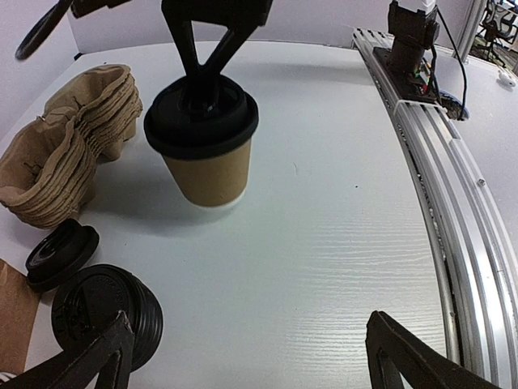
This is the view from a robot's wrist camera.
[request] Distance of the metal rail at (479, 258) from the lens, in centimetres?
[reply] 21.6
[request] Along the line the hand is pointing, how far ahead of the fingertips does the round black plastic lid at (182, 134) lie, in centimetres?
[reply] 11.6
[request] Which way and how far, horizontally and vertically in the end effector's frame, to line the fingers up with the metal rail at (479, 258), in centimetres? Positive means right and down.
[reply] (24.1, 7.1)
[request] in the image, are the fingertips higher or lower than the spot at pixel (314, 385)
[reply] higher
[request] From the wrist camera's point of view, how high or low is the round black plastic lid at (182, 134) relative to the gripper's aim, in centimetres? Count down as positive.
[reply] -4.5
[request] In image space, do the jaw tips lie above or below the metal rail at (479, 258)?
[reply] below
